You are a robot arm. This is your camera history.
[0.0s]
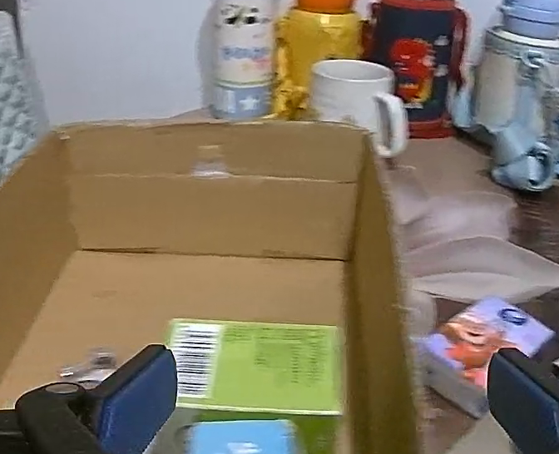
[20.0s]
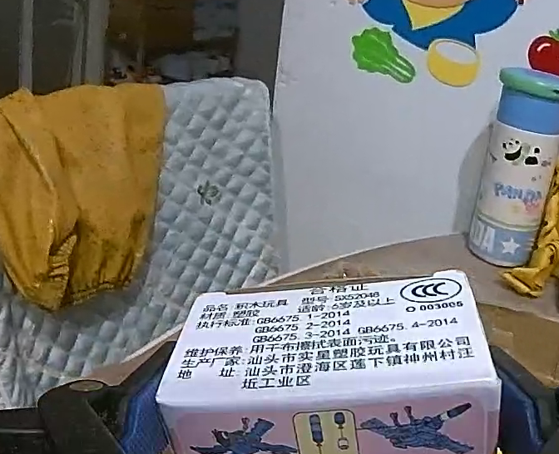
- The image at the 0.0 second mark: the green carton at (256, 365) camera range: 8.9 inches
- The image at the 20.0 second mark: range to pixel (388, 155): 29.1 inches
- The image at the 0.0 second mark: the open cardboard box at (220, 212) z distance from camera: 16.7 inches
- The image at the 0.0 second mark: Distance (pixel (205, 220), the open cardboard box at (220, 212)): 0.5 inches
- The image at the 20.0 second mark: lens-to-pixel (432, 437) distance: 4.2 inches
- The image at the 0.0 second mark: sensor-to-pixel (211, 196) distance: 16.5 inches
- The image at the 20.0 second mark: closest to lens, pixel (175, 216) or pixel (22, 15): pixel (175, 216)
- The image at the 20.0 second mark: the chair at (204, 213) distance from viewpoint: 25.8 inches
